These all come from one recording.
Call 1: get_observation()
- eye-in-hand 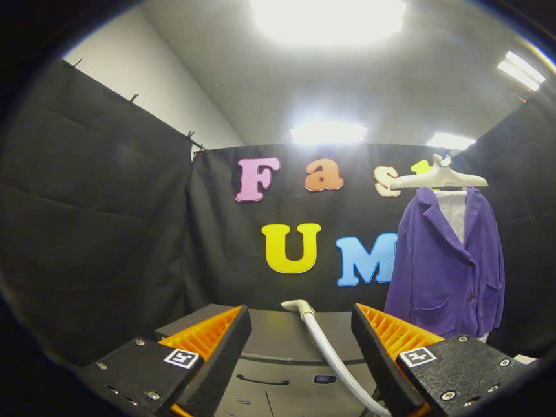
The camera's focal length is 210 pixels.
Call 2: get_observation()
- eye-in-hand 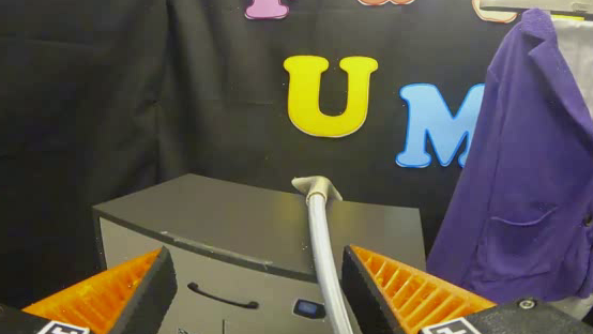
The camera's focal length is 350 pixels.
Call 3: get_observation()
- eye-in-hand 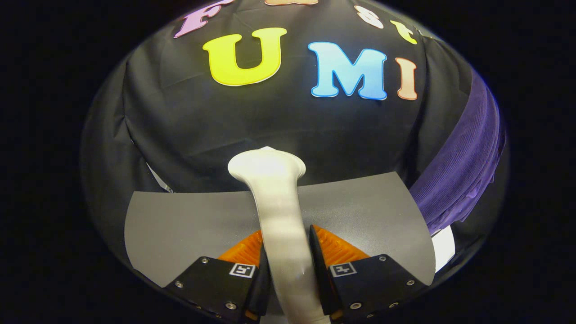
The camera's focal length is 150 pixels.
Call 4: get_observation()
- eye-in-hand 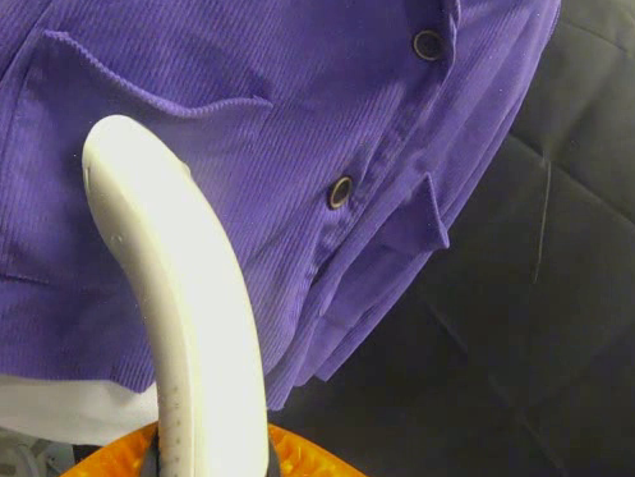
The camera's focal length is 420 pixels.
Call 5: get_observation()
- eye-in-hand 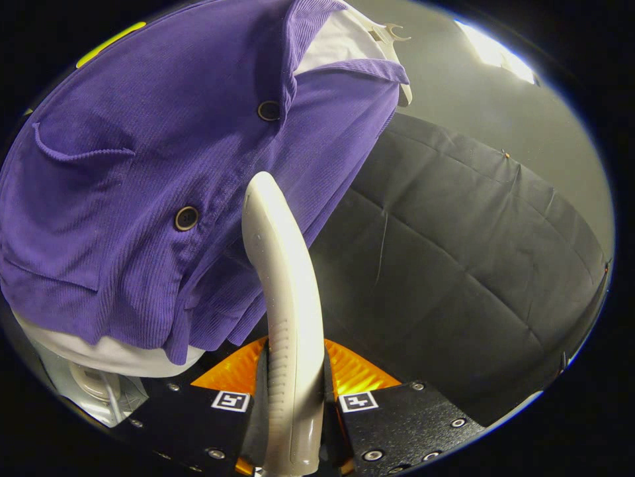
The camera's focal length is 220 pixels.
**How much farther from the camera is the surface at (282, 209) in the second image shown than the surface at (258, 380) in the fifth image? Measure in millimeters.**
555 millimeters

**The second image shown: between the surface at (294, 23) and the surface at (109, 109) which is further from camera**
the surface at (294, 23)

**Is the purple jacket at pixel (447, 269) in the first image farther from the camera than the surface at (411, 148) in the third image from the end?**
no

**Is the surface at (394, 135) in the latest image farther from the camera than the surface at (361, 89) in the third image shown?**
yes

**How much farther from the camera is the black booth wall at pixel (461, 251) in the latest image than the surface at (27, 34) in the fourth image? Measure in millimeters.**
344 millimeters

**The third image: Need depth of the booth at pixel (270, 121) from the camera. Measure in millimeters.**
551 millimeters

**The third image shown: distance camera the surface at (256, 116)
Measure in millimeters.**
526 millimeters

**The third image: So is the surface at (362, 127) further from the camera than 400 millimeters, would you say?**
yes

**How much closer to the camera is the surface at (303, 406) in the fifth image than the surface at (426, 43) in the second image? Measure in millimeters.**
939 millimeters

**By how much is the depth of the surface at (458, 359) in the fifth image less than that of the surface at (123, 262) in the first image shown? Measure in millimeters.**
291 millimeters

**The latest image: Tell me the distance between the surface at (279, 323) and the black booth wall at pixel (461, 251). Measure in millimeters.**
536 millimeters

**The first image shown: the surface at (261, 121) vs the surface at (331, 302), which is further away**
the surface at (261, 121)

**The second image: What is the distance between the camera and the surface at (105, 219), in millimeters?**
506 millimeters

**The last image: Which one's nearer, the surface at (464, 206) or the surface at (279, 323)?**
the surface at (279, 323)

